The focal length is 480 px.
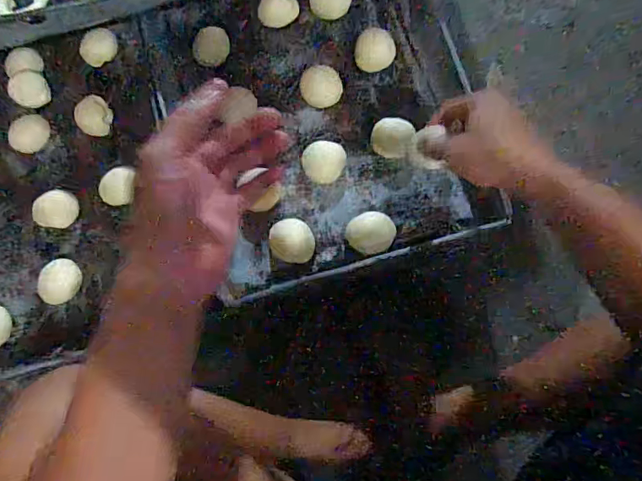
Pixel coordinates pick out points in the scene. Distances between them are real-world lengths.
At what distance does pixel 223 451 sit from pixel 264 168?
39.8 cm

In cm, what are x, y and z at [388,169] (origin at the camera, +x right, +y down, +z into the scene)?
(9.0, -9.7, 65.2)

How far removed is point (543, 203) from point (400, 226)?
0.17m

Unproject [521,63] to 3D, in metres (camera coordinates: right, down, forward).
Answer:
(0.250, -0.221, 0.612)

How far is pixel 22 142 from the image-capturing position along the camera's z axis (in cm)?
69.7

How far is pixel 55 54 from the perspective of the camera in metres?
0.71

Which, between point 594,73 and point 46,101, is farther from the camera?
point 46,101

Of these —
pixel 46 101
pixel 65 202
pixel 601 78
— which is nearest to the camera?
pixel 601 78

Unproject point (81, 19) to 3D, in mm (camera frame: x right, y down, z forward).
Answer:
(-360, -332, 696)

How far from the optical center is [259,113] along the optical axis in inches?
27.28

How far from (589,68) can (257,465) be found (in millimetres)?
546

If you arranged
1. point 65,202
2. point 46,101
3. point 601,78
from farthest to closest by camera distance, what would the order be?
point 46,101, point 65,202, point 601,78

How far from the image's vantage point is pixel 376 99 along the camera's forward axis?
2.238 feet

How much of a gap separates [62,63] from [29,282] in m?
0.34

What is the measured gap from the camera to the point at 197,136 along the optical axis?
0.68 m

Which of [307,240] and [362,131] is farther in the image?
[362,131]

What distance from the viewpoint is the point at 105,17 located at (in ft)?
2.29

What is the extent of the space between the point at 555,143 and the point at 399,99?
219 mm

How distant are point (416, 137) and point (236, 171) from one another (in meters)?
0.25

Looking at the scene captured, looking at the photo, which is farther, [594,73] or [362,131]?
[362,131]

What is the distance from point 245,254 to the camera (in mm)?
627

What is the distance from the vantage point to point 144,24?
704 mm

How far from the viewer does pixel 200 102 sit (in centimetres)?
69.9
